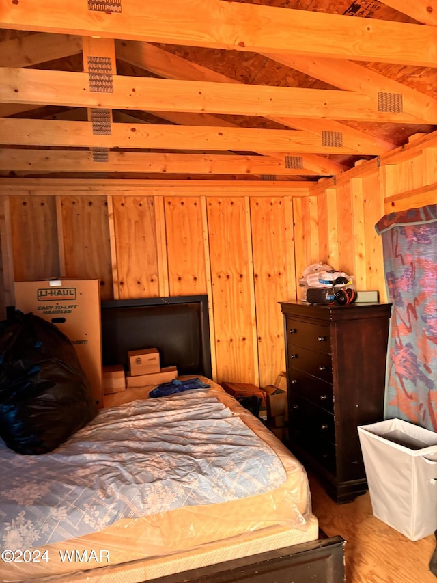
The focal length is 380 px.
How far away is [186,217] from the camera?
11.1ft

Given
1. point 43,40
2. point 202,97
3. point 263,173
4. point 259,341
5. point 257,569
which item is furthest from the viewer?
point 259,341

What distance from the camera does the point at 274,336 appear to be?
3625 millimetres

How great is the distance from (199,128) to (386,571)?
2.60 metres

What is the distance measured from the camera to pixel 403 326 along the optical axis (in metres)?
2.41

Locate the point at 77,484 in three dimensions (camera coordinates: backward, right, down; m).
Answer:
(-1.54, -0.57, 0.78)

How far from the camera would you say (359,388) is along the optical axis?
2.51 meters

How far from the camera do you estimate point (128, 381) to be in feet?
9.49

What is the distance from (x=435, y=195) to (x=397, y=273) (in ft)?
1.69

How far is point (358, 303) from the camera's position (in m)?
2.68

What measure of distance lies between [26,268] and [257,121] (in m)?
2.18

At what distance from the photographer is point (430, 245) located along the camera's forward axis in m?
2.21

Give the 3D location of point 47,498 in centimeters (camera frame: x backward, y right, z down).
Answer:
(-146, -65, 79)

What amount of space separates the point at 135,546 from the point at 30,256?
241 centimetres

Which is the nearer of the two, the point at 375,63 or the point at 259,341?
the point at 375,63

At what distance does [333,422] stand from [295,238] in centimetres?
178

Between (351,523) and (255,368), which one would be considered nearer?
(351,523)

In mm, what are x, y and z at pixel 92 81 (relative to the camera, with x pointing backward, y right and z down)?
(-1738, -573, -953)

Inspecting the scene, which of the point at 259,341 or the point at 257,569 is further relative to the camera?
the point at 259,341

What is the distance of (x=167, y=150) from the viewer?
3.28 meters

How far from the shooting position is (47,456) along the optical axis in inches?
68.6

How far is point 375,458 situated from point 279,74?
236 centimetres

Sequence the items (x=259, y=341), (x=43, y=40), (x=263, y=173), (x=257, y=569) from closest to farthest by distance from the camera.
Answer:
(x=257, y=569) < (x=43, y=40) < (x=263, y=173) < (x=259, y=341)
